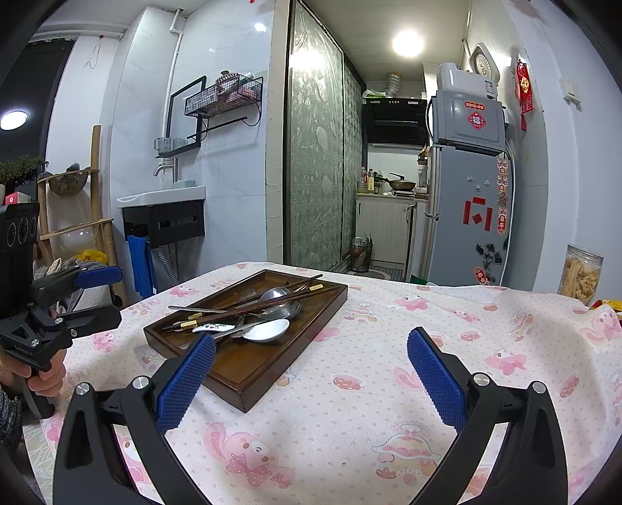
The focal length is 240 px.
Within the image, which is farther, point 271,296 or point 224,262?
point 224,262

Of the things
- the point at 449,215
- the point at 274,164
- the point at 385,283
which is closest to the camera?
the point at 385,283

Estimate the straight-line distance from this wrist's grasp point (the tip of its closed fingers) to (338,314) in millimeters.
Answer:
246

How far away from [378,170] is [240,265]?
2483mm

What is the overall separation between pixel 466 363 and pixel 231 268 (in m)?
0.520

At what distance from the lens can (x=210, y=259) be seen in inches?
46.59

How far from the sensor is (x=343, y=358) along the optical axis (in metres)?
0.263

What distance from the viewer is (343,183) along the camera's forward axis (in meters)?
1.947

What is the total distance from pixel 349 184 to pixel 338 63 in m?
1.168

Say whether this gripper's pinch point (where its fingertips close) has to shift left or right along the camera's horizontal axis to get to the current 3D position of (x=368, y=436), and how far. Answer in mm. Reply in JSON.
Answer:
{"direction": "right", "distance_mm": 48}

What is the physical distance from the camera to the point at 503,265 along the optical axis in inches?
30.90

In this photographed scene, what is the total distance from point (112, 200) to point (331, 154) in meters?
1.494

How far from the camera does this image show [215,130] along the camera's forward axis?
3.168 ft

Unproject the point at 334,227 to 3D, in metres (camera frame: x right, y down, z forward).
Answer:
(0.200, -0.282, 1.897)

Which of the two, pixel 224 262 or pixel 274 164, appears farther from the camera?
pixel 224 262

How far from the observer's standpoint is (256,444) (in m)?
0.148

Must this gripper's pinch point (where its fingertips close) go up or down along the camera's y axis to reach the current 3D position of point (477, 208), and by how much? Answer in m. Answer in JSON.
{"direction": "up", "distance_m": 0.262}

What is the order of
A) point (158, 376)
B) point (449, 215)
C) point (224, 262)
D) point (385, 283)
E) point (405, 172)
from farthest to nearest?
point (405, 172), point (224, 262), point (449, 215), point (385, 283), point (158, 376)

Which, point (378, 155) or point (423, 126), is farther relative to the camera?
point (378, 155)

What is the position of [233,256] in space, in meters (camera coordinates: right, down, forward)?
(-0.368, -0.027, 1.106)

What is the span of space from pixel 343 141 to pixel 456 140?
1.254 meters

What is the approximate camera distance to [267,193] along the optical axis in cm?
95.2

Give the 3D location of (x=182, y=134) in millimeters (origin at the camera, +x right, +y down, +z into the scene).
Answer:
(-738, -737, 1089)

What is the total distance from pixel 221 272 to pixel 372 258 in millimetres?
2067

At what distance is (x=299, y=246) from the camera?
137.6 cm

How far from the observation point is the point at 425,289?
1.470 feet

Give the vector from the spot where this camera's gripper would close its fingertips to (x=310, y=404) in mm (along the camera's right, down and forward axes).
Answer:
(-1, 97, 66)
